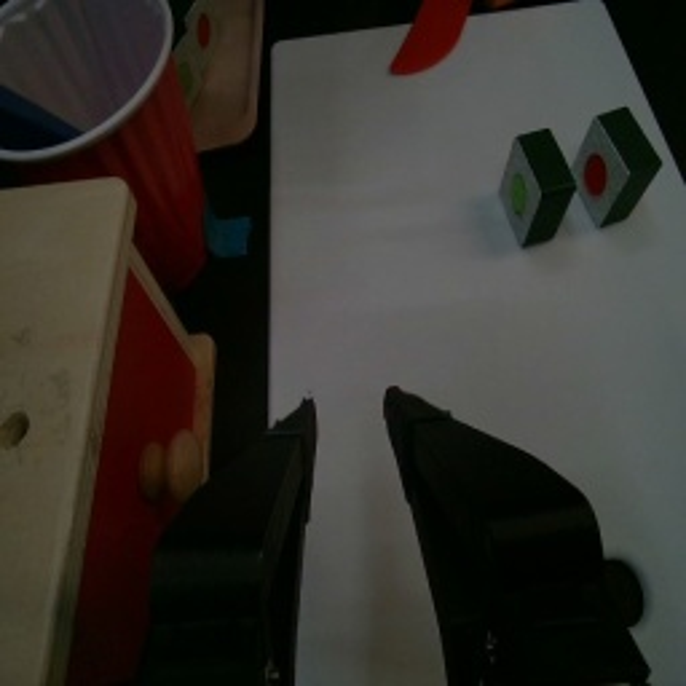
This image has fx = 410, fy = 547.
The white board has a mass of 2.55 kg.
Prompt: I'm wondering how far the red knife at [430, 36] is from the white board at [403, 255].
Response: 15.7 cm

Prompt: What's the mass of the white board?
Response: The white board's mass is 2.55 kg.

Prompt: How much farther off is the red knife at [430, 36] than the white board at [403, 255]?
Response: 6.6 cm

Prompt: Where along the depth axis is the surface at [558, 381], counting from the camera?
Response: 21.6 cm

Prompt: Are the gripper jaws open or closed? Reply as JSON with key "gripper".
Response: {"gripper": "open"}

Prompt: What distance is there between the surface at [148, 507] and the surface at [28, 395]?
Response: 5.8 cm

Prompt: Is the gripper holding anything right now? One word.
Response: No

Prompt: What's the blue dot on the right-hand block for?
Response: That dot is red, not blue; purpose unclear.

